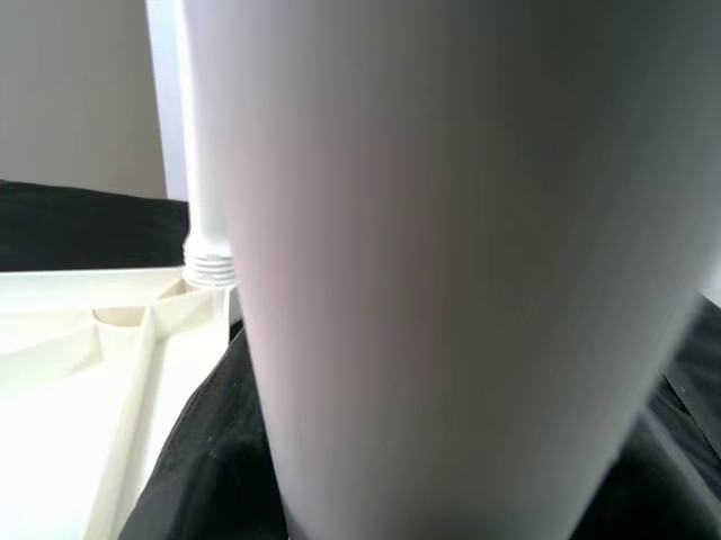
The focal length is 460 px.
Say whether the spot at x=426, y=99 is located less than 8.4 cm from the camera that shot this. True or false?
true
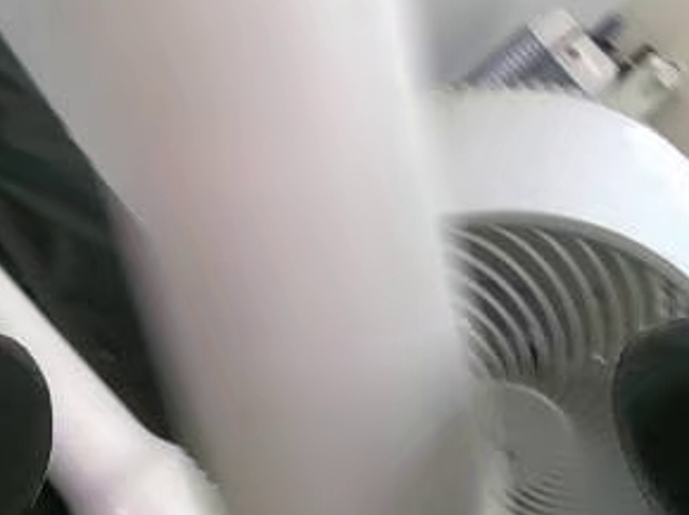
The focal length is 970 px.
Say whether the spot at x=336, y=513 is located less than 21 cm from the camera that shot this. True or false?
true
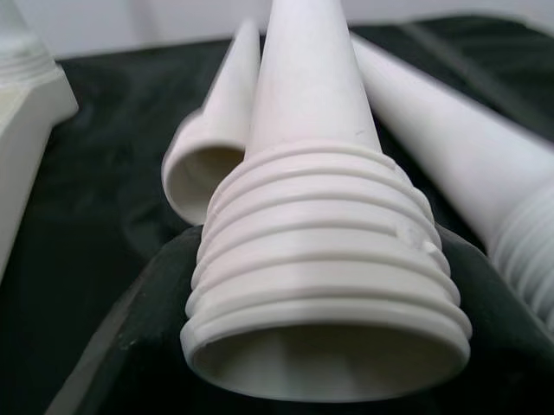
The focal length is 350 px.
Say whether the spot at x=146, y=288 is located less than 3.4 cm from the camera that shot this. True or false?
false
